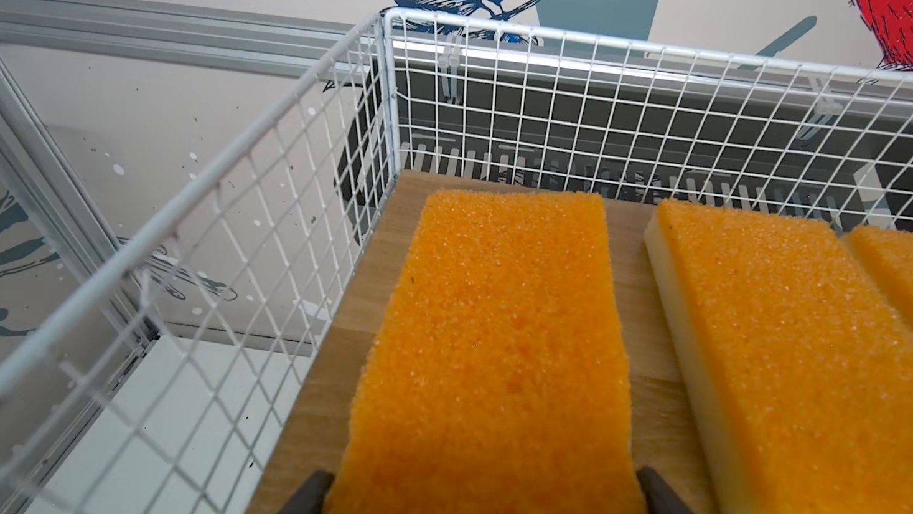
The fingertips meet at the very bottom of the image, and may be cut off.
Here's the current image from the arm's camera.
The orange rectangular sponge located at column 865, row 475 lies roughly 9.2 centimeters from the fingertips.
